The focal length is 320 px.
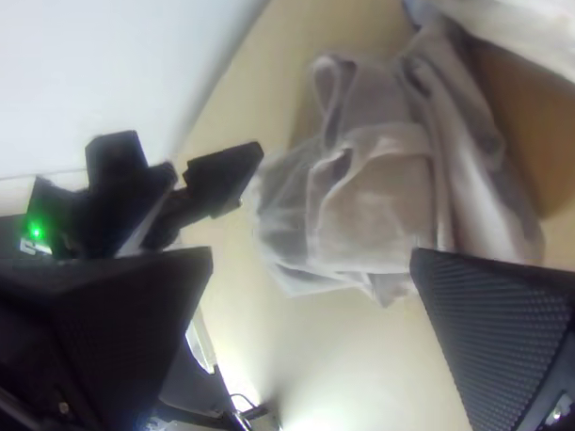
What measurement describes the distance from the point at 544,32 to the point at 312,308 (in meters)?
0.377

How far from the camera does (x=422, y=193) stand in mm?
139

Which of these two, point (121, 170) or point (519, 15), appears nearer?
point (519, 15)

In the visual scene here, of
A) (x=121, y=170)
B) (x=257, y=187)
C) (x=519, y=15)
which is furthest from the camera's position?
(x=257, y=187)

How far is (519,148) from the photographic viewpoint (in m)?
0.173

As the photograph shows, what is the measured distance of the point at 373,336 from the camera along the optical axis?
319 mm

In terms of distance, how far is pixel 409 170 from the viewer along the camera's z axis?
138 millimetres

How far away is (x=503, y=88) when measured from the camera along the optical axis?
172 millimetres

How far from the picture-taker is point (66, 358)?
0.046 metres

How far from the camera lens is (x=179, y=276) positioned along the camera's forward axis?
0.088m

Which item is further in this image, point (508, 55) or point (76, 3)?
point (76, 3)

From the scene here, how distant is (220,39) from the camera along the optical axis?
2.200 ft

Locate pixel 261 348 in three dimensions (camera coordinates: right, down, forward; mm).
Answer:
(-52, 252, 573)

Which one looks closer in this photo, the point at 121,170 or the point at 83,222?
the point at 83,222

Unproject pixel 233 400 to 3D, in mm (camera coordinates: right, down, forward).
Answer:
(-164, 543, 824)

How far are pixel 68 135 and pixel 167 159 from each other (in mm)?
501

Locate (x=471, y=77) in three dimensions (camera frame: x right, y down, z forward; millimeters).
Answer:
(112, -82, 162)

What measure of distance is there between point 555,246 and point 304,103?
0.962ft

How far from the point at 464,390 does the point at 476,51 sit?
8.55 inches

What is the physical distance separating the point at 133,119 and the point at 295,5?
76.9 cm

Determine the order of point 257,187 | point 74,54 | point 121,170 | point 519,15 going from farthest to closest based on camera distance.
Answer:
point 74,54 > point 257,187 > point 121,170 > point 519,15

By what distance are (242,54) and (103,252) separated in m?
0.405

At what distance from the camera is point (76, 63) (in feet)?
1.889
